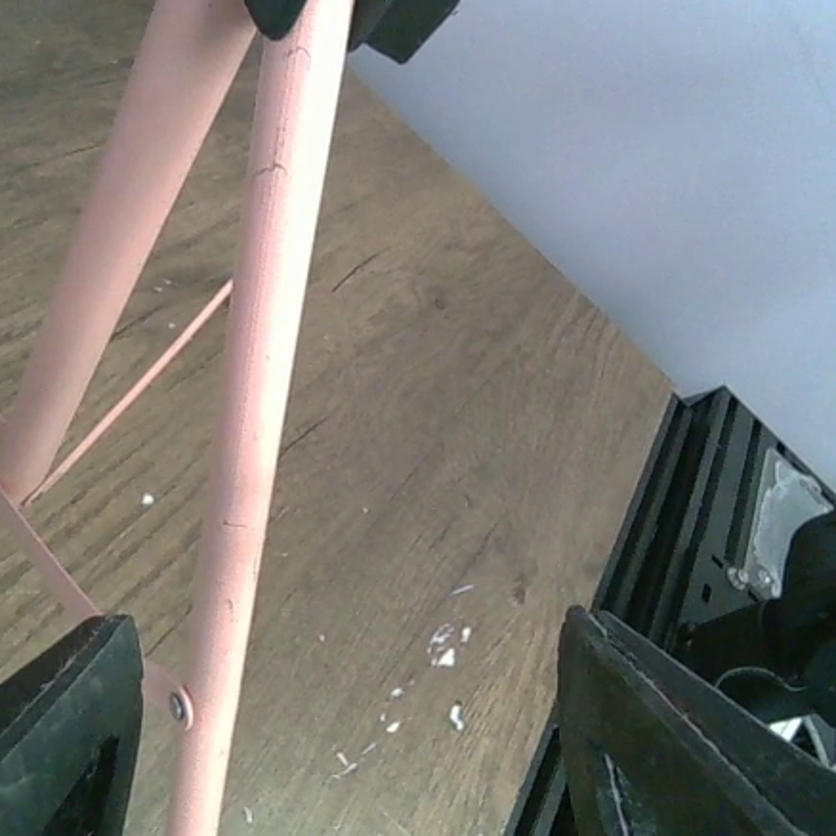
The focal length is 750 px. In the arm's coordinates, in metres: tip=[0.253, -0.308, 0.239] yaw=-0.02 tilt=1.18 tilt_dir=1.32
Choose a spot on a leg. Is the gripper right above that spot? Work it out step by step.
Leg: pixel (302, 67)
Going straight down, the gripper lands: below the image
Error right in the image ≈ -0.025 m
Error up in the image ≈ 0.078 m
Image right, in the arm's axes = (cos(yaw), sin(yaw)) = (cos(-0.02), sin(-0.02)) = (1.000, -0.020)
Image up, in the arm's axes = (-sin(yaw), cos(yaw)) = (0.020, 1.000)
Move = error right × image right + error up × image up = -0.025 × (1.000, -0.020) + 0.078 × (0.020, 1.000) = (-0.023, 0.079) m
New position = tip + move = (0.253, -0.308) + (-0.023, 0.079) = (0.230, -0.229) m
Distance to move = √((-0.023)² + 0.079²) = 0.082 m
Lined up (within 0.02 m)? 0.082 ≥ 0.02, so no
